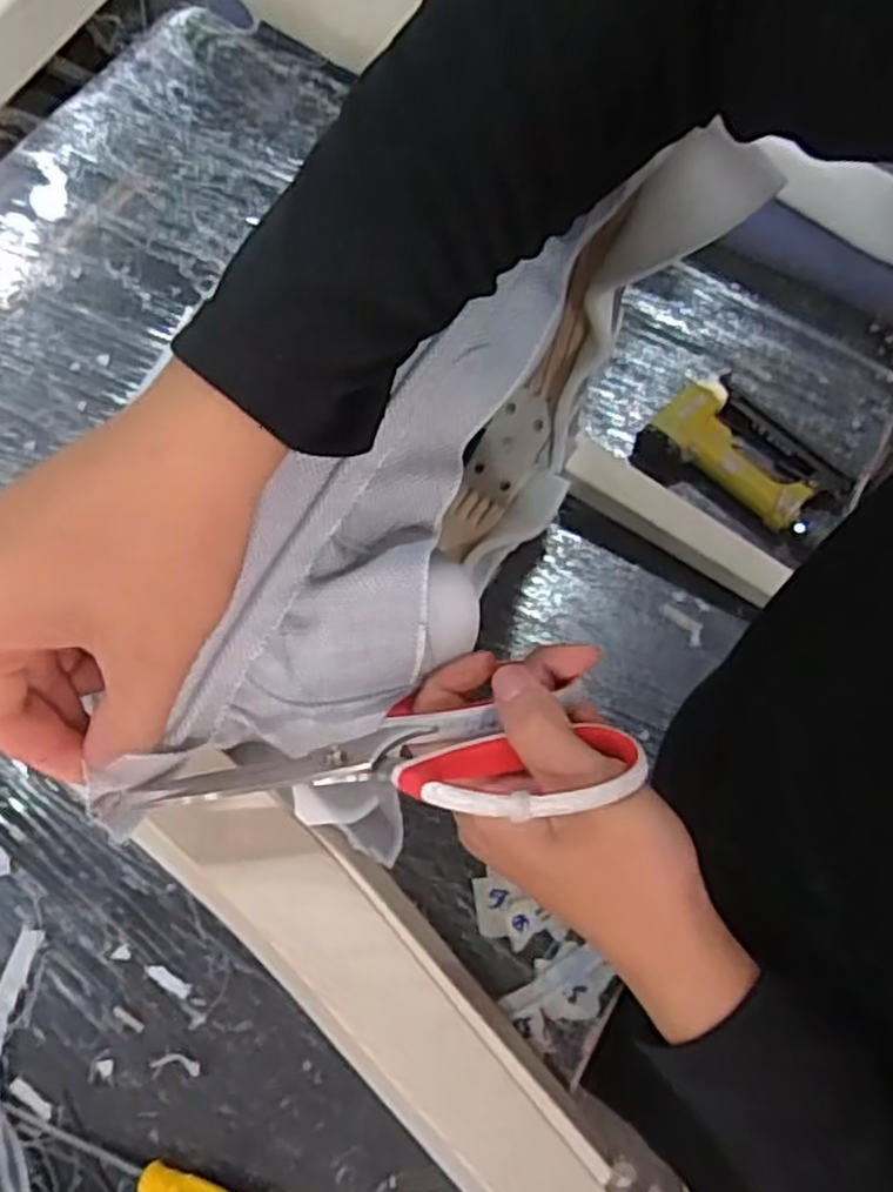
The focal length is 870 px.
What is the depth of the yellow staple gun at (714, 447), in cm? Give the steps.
Edge pixels: (669, 401), (802, 532)
Actual span ≈ 19.5 cm
Span in the image = √((802 − 669)² + (532 − 401)²) = 187 px
Distance from the camera = focal length × actual span ÷ span in the image = 870 × 19.5 ÷ 187 = 90.7 cm
